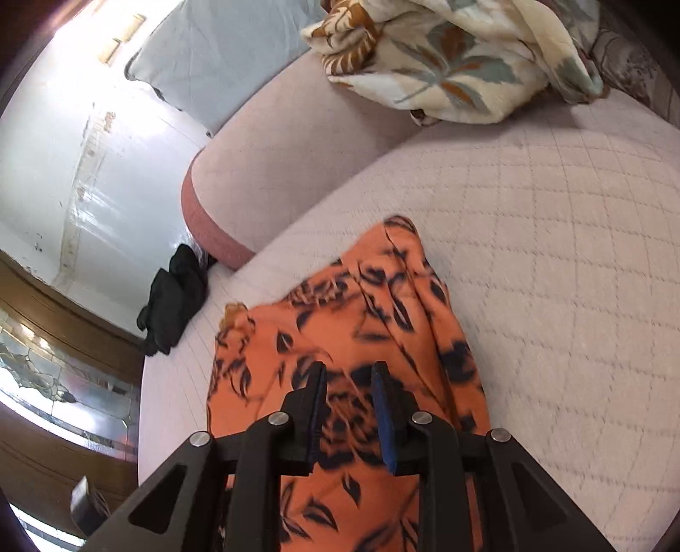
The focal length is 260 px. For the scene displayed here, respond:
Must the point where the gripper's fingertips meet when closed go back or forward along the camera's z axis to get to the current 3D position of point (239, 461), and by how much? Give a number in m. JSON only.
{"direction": "back", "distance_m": 0.073}

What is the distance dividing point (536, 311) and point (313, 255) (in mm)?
252

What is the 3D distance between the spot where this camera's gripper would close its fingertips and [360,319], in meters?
0.04

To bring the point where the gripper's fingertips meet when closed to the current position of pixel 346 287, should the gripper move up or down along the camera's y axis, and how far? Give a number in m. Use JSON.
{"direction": "up", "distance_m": 0.045}

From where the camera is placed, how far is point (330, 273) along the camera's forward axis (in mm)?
213

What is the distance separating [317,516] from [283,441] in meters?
0.08

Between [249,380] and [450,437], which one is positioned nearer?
[450,437]

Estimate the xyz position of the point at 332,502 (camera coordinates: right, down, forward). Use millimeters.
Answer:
(-6, 110, 108)

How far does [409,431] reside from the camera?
0.241ft

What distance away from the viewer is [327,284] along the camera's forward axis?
207mm

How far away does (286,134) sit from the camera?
338mm

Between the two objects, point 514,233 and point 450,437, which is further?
point 514,233

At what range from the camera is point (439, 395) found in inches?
4.79

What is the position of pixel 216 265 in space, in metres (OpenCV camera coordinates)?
(-0.290, -0.076, 0.542)

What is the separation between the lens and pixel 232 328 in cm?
26.0

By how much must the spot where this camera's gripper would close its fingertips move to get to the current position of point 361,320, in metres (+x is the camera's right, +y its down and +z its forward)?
(0.010, -0.023, 0.029)

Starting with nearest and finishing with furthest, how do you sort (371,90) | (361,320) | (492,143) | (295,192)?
(361,320) → (492,143) → (371,90) → (295,192)

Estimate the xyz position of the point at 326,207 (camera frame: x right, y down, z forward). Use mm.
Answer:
(-25, -132, 360)

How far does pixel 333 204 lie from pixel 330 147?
0.10 m

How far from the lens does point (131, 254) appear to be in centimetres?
72.9

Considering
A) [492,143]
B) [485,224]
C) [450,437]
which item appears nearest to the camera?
[450,437]

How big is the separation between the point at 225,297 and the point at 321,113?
0.35 meters

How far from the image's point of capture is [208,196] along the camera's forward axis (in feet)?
1.31

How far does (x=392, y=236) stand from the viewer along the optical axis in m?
0.19

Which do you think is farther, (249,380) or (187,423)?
(187,423)

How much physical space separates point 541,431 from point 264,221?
0.46 m

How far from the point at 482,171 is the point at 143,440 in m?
0.88
